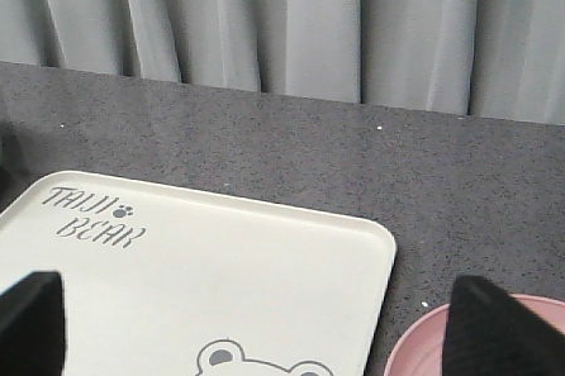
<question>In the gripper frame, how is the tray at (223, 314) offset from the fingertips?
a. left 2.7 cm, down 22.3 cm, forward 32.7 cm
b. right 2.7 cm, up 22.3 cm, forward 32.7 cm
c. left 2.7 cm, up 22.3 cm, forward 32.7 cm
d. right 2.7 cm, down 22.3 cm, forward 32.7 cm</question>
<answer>a. left 2.7 cm, down 22.3 cm, forward 32.7 cm</answer>
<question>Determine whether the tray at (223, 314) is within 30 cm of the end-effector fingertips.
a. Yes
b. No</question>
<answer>b. No</answer>
